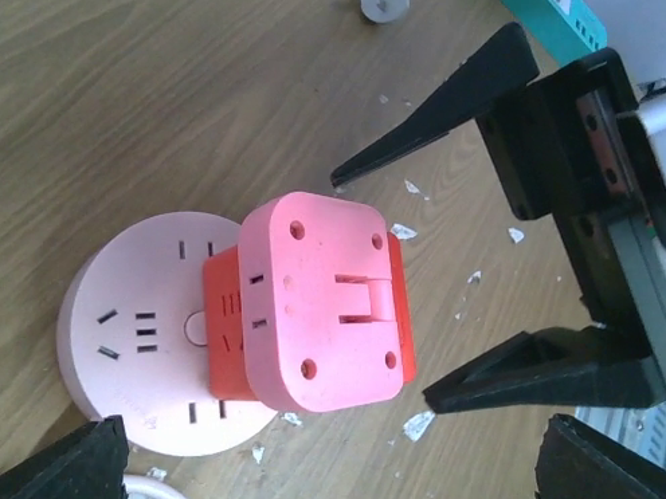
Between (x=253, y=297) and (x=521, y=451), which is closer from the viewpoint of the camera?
(x=253, y=297)

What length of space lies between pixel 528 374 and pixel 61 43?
0.24 m

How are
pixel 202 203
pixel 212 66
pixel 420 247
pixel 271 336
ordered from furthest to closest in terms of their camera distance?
pixel 420 247
pixel 212 66
pixel 202 203
pixel 271 336

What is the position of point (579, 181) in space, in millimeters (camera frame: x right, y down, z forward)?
(92, -25, 199)

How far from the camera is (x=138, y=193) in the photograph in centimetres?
24.2

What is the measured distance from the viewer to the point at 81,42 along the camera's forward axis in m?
0.24

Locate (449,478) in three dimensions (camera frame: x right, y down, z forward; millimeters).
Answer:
(70, 138, 314)

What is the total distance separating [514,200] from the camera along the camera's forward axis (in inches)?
9.25

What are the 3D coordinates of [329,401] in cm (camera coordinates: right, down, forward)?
(-0.1, 4.3, 14.8)

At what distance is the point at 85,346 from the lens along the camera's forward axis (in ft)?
0.62

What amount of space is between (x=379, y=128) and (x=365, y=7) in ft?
0.27

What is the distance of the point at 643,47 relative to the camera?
25.09 inches

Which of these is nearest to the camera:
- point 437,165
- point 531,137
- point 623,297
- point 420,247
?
point 623,297

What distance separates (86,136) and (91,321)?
0.297ft

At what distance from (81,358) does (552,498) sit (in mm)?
162

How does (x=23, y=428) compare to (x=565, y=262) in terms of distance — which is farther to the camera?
(x=565, y=262)

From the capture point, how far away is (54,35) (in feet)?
0.77

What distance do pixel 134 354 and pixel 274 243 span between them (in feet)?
0.29

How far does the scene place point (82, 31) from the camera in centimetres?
24.4

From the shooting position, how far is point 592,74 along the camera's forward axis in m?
0.18

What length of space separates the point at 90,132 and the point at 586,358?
0.23m

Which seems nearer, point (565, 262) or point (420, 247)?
point (420, 247)

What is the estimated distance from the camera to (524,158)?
0.22 metres
